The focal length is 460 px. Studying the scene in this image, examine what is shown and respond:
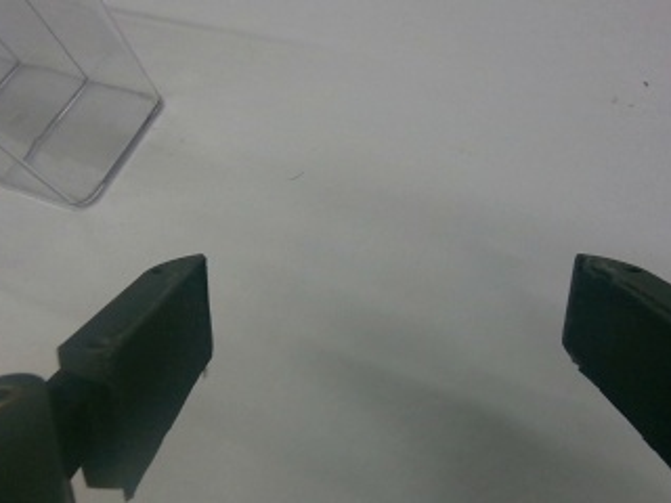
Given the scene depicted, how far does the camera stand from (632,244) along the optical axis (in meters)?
0.142

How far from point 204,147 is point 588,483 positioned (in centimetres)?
17.0

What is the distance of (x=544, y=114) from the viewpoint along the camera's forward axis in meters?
0.170

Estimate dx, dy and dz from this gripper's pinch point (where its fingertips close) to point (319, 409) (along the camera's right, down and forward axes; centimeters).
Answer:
(-1.6, 3.9, 1.9)

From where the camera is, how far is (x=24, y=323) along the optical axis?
157mm

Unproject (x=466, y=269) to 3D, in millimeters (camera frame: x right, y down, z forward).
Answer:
(42, 6, 145)

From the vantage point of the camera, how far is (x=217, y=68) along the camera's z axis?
206 millimetres

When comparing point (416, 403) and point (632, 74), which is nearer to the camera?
point (416, 403)

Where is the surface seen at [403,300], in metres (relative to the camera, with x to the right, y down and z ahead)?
(0.021, 0.016, 0.143)

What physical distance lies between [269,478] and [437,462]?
0.046 m

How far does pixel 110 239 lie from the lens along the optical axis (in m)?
0.169

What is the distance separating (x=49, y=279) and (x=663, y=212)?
211 millimetres

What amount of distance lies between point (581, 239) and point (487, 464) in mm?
76

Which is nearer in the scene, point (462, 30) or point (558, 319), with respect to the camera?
point (558, 319)

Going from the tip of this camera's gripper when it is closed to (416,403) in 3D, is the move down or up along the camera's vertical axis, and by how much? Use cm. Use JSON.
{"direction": "down", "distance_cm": 3.7}

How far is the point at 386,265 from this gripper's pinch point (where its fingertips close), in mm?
38

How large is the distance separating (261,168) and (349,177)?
0.113 ft

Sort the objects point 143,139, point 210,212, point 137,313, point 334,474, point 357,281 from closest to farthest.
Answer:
point 137,313 < point 334,474 < point 357,281 < point 210,212 < point 143,139

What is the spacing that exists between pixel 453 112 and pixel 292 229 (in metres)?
0.078

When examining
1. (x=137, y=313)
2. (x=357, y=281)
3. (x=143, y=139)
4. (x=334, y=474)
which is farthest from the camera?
(x=143, y=139)

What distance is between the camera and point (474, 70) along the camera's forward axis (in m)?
0.184

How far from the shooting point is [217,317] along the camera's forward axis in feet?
0.489

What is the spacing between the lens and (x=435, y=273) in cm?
14.6

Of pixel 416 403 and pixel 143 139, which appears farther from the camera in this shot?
pixel 143 139

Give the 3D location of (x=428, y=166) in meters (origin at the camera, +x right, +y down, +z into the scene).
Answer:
(0.034, -0.031, 0.165)

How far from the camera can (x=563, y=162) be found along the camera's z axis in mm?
159

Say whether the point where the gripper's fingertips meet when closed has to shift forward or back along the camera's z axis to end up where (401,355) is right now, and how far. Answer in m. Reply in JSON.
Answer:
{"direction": "forward", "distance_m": 0.023}
